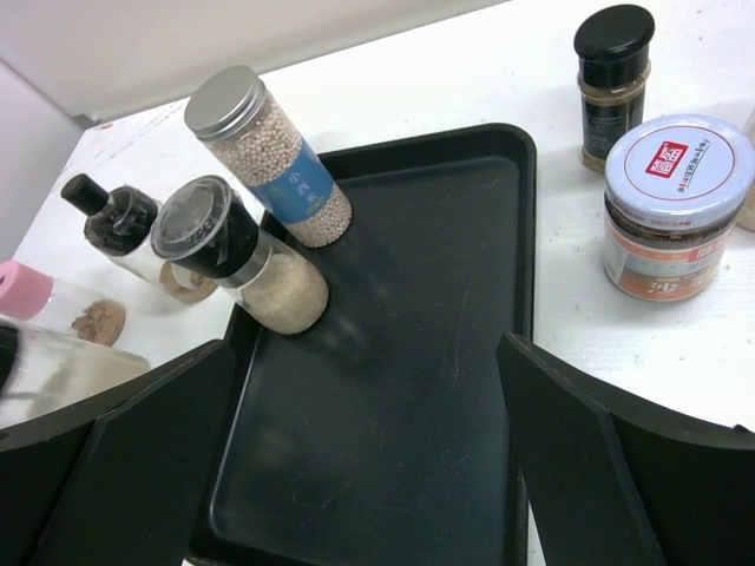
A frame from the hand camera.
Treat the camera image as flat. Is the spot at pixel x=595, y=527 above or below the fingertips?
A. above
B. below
B.
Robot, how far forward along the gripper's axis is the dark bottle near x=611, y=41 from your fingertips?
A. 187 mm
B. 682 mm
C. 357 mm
A.
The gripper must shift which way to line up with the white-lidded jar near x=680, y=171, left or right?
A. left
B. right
B.
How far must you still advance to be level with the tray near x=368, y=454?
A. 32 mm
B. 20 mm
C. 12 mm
A.
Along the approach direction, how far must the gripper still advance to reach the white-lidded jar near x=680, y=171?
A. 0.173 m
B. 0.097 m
B.
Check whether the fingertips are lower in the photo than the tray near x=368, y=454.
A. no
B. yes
A.
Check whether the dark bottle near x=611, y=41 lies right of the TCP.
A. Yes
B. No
A.
